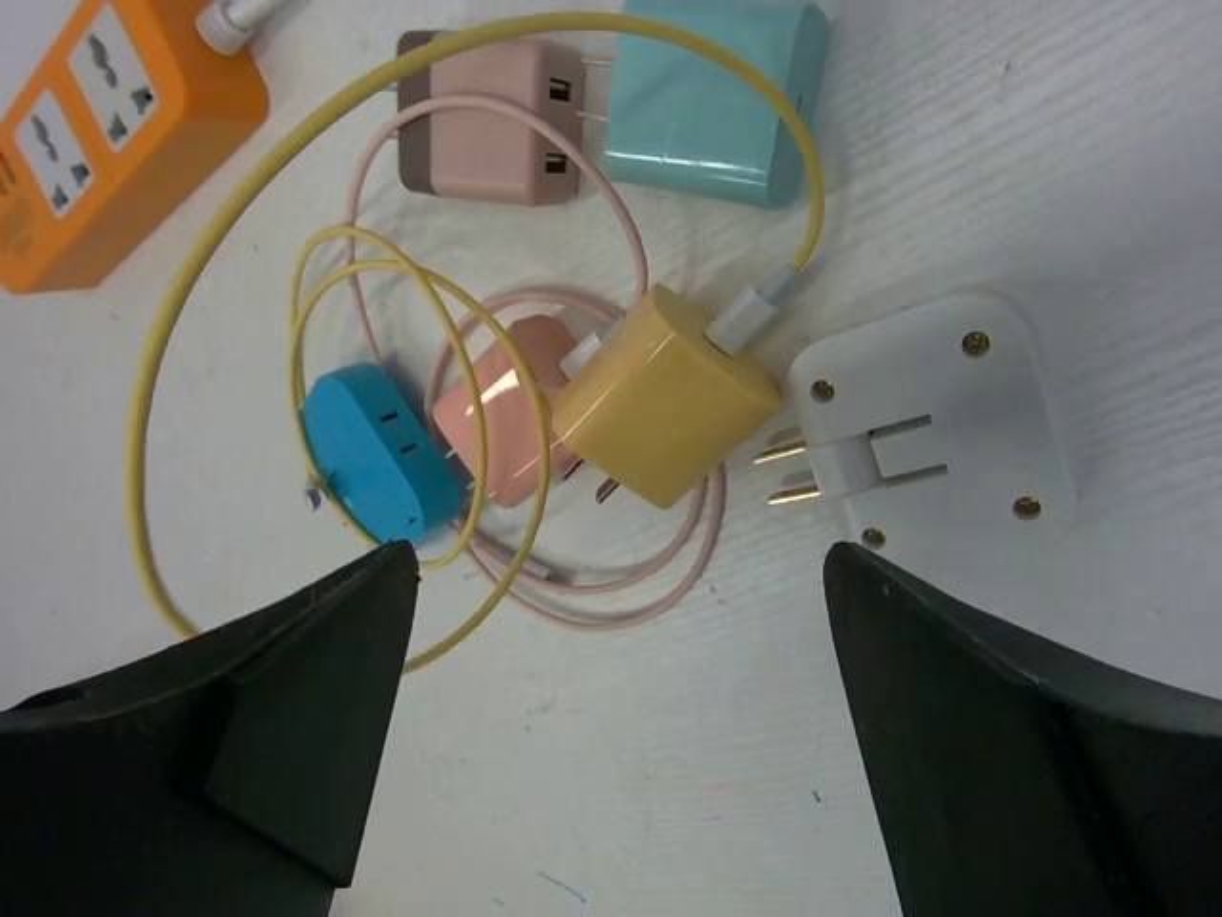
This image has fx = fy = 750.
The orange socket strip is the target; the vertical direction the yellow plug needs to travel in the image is up.
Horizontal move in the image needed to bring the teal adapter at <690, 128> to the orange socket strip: left.
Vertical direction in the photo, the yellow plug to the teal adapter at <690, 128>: up.
